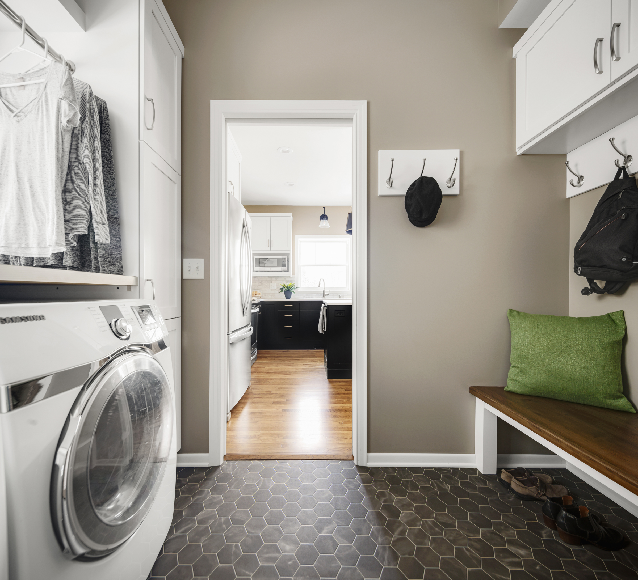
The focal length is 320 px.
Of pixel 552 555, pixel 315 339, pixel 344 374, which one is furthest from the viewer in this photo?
pixel 315 339

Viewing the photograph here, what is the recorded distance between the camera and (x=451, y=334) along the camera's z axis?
184 centimetres

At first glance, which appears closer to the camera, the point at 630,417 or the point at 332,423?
the point at 630,417

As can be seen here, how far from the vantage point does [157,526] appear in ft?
3.46

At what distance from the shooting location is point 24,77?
3.95 feet

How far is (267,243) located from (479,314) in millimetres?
4465

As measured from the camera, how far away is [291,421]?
2.46m

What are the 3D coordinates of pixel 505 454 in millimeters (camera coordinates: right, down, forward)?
(1068, 941, 1840)

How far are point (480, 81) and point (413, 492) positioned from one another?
7.35 ft

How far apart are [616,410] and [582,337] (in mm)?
339

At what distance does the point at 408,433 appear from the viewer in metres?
1.84

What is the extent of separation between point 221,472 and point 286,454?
1.26ft

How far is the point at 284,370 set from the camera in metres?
4.01

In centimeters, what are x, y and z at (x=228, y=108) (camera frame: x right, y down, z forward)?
(-51, -102, 182)

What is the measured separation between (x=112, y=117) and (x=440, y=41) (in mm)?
1761

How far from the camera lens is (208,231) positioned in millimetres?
1841

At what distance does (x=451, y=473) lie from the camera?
176 centimetres

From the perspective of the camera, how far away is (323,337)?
5383 millimetres

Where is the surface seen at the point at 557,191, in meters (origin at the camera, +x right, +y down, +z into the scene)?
(1.35, -0.56, 1.82)

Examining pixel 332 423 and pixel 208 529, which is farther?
pixel 332 423

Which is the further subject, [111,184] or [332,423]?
[332,423]

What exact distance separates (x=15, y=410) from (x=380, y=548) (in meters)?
1.30

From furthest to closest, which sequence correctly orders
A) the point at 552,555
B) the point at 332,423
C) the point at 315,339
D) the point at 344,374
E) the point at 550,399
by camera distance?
the point at 315,339 > the point at 344,374 > the point at 332,423 > the point at 550,399 > the point at 552,555
